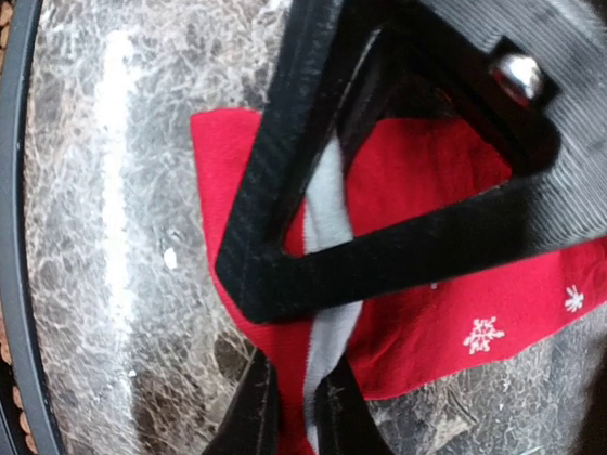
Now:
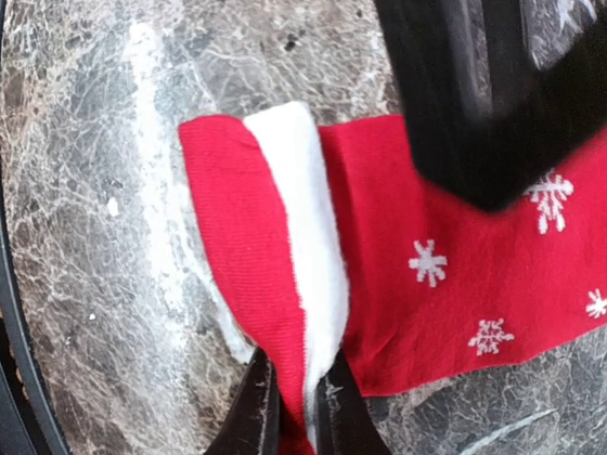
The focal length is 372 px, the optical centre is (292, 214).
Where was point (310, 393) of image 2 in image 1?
moved
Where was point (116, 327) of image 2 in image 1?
[160, 385]
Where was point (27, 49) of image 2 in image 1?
[70, 55]
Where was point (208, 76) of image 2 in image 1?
hidden
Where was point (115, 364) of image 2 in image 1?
[154, 421]
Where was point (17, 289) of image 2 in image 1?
[36, 335]
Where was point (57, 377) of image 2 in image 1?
[79, 432]
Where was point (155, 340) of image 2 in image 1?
[205, 399]
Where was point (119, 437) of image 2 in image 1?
out of view
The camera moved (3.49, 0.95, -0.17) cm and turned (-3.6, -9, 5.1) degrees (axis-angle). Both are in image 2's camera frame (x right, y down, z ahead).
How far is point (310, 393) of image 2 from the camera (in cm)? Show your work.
Match in image 1: it moved, so can't triangulate
Depth ≈ 6.7 cm
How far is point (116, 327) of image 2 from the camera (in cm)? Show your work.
Match in image 1: (160, 385)
Lens distortion: too large to triangulate
Depth ≈ 9.8 cm
